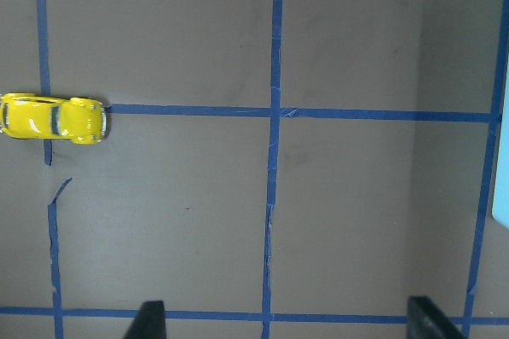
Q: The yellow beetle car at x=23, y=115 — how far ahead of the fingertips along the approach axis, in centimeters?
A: 25.0 cm
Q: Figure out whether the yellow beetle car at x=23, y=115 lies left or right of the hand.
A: left
